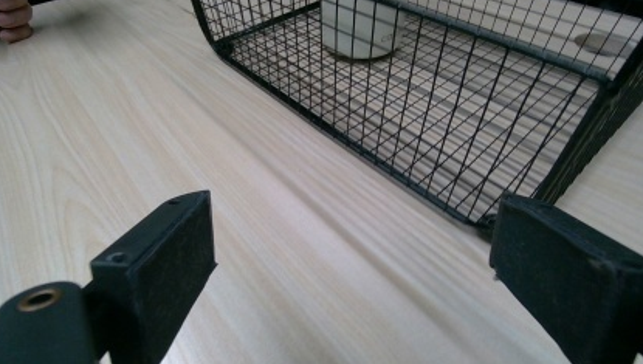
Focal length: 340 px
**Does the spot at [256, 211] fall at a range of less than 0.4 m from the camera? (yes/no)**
yes

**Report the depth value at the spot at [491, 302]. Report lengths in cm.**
roughly 16.5 cm

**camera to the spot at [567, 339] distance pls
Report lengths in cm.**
roughly 7.0 cm

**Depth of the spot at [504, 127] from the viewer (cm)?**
roughly 24.6 cm

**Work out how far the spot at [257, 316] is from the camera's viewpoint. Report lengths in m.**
roughly 0.164 m

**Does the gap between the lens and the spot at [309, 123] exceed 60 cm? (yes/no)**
no

